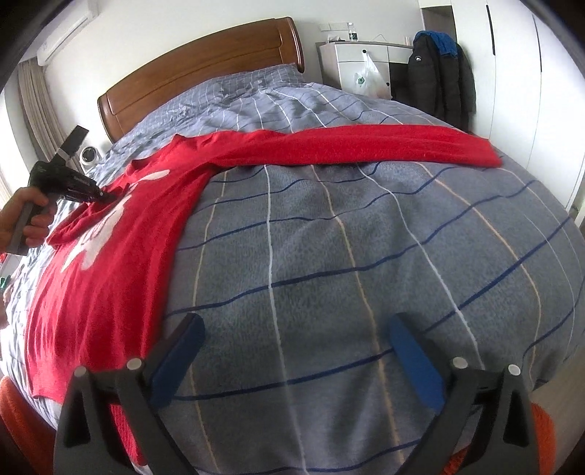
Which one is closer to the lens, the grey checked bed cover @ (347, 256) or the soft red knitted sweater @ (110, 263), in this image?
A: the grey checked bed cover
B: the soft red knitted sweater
A

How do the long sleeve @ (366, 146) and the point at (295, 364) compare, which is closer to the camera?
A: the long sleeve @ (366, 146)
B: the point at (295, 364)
B

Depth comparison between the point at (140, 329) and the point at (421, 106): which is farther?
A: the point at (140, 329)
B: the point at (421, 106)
B

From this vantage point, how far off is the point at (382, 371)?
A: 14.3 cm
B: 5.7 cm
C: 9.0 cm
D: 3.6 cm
C

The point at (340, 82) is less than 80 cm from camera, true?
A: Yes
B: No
B

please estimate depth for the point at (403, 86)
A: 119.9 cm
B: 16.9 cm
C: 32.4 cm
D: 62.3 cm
A

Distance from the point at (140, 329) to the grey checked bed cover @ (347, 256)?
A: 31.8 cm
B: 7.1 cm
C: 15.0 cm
C

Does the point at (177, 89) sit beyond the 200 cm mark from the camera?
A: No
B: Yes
A

